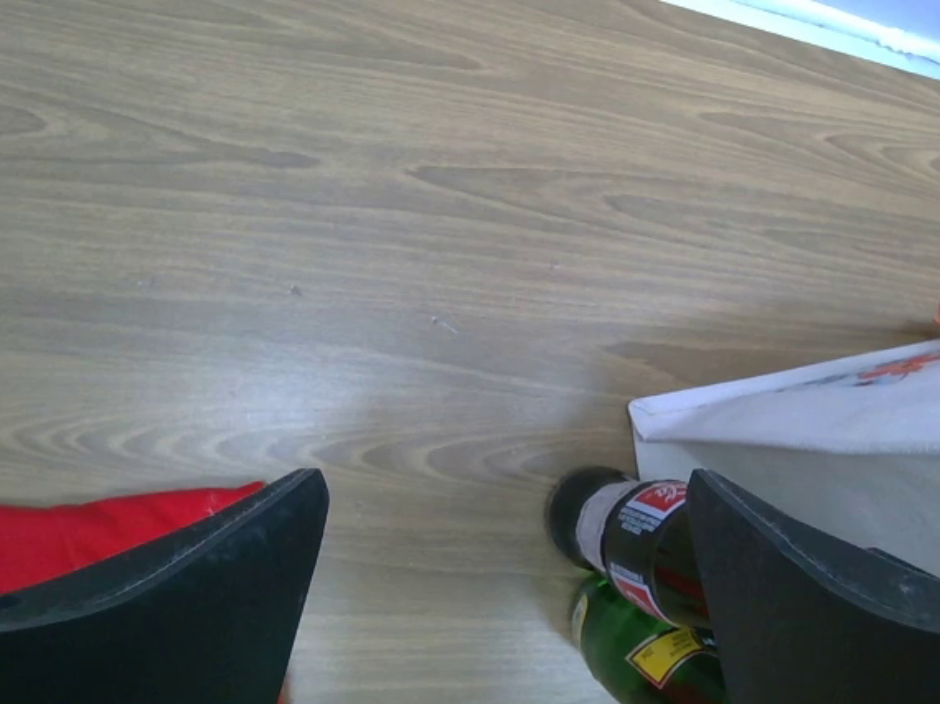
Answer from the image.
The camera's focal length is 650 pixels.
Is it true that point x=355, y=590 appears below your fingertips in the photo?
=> Yes.
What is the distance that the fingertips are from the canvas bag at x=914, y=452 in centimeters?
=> 14.9cm away.
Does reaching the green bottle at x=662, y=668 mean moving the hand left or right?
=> From what I can see, right.
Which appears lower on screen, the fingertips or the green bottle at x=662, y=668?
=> The green bottle at x=662, y=668 is lower in the picture.
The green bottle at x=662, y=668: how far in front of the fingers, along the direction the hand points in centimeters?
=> 1.1cm ahead.
